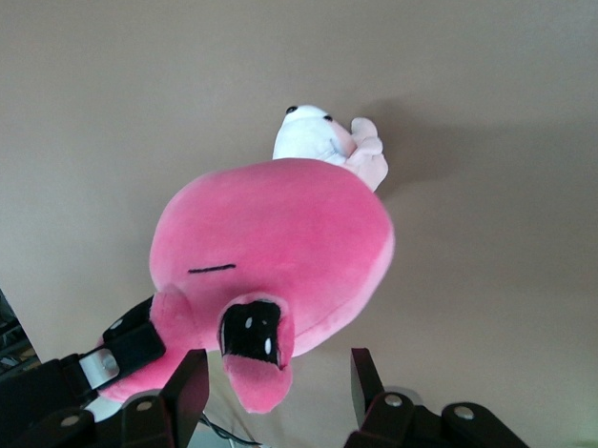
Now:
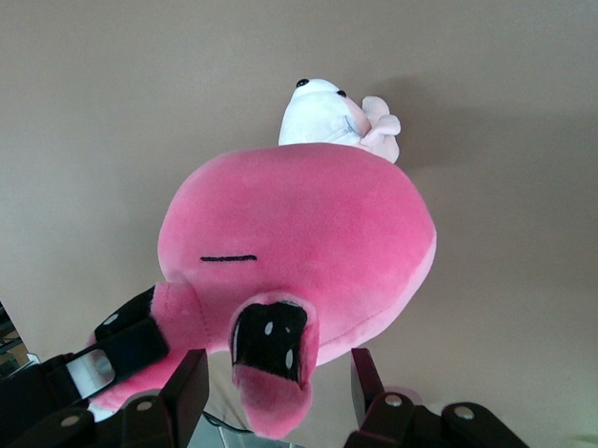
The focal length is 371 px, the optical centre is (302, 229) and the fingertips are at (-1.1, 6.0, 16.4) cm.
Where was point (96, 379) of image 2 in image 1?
[104, 373]
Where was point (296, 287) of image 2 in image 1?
[270, 287]
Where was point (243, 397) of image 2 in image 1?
[233, 380]
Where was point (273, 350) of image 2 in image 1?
[253, 339]
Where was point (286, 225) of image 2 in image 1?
[258, 235]
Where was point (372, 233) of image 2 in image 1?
[333, 234]
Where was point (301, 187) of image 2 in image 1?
[269, 201]
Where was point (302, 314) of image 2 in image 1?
[276, 308]
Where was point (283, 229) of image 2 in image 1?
[256, 238]
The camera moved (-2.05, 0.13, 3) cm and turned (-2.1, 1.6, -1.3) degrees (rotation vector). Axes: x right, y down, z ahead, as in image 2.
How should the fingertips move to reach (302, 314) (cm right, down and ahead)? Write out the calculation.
Same point in image 1: (276, 308)
Lens distortion: small
Without the rotation = (276, 308) rotated by (2.1, -1.6, 1.3) degrees = (264, 293)
Shift in x = 264 − 302 = -38 px
Pixels from centre = 264 − 302 = -38 px
Depth = (focal length × move right − pixels from centre × move ahead) / shift = (371 × (-2.05) − (-38) × 3) / (-38) = (-760.55 − (-114)) / (-38) = -646.55 / (-38) = 17.0 cm
Right of the camera = (x − centre x) × depth / focal length = (302 − 302) × 17.0 / 371 = 0.0 cm
Down from the camera = (y − centre y) × depth / focal length = (314 − 229) × 17.0 / 371 = 3.9 cm
From the fingertips = (right, down, depth) − fingertips = (0.0, 3.9, 17.0) − (-1.1, 6.0, 16.4) = (1.1, -2.1, 0.6) cm
Would closing now pinch that exact spot? no
